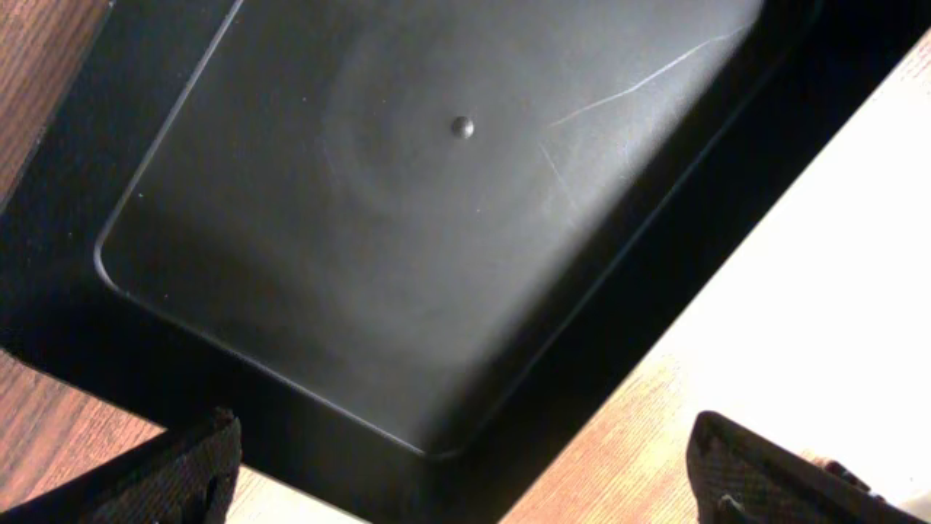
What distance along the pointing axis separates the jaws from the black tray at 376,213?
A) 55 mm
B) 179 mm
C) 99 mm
C)

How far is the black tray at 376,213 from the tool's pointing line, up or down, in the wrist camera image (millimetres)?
up 13 mm

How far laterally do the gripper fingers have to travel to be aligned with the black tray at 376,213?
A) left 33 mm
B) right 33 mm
A)

